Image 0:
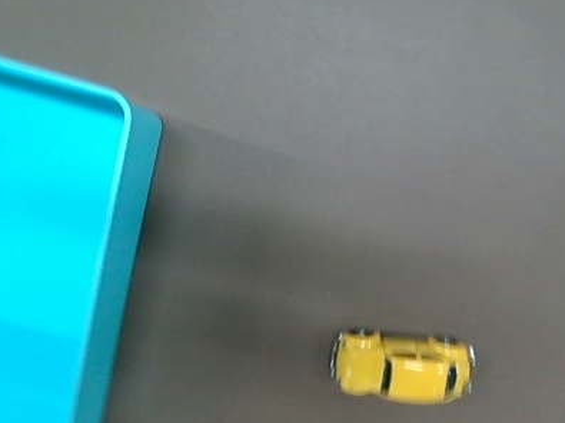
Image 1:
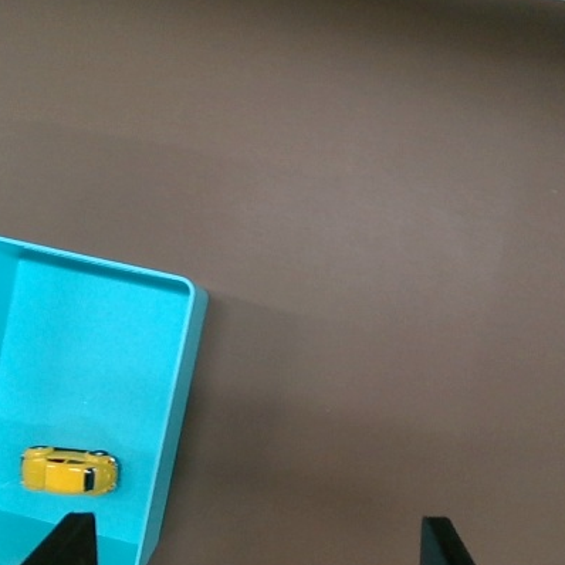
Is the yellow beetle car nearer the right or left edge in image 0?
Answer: right
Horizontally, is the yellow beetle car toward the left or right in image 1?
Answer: left
